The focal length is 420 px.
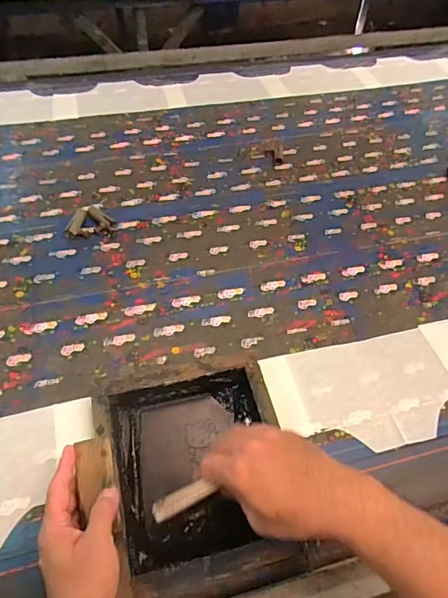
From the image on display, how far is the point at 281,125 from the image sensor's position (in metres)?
1.059

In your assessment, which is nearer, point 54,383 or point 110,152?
point 54,383

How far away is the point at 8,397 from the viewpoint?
58.7 cm

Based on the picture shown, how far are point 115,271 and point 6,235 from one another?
0.224m

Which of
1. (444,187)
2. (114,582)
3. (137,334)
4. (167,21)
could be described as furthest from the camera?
(167,21)

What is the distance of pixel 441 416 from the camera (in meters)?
0.599

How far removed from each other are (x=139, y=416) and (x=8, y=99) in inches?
36.85

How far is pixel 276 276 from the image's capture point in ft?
2.440

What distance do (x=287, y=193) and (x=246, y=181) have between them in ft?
0.305

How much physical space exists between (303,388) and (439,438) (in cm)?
19.5

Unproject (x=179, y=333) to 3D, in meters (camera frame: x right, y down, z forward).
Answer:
(-0.069, 0.055, 0.661)

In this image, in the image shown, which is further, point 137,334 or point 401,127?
point 401,127

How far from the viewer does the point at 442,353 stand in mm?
660

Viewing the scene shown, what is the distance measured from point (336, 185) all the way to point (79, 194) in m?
0.544

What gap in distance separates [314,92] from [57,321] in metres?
0.950

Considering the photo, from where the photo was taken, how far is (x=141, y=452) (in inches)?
21.39

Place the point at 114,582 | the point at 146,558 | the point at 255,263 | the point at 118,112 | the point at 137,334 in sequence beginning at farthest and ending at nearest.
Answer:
the point at 118,112
the point at 255,263
the point at 137,334
the point at 146,558
the point at 114,582

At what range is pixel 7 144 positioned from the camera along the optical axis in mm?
955

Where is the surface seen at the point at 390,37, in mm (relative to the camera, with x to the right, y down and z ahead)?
(590, -930, 1496)

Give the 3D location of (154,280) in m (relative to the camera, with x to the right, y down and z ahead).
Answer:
(-0.119, -0.032, 0.726)

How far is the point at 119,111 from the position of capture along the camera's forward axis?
1.076m

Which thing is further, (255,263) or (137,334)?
(255,263)

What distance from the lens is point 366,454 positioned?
56.3 cm
